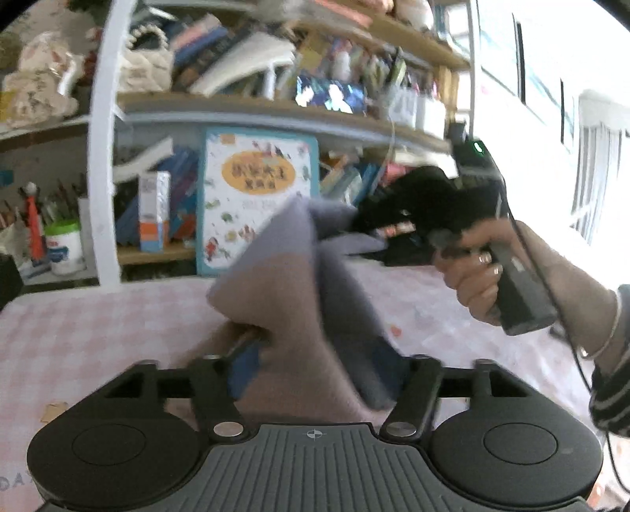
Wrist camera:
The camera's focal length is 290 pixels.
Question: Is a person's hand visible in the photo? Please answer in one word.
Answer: Yes

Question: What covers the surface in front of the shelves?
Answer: The surface is covered with a pale pink checked cloth.

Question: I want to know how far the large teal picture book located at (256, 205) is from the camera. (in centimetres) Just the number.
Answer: 54.1

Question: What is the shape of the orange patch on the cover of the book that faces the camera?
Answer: The orange patch is roughly oval.

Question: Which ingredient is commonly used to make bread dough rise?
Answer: Yeast

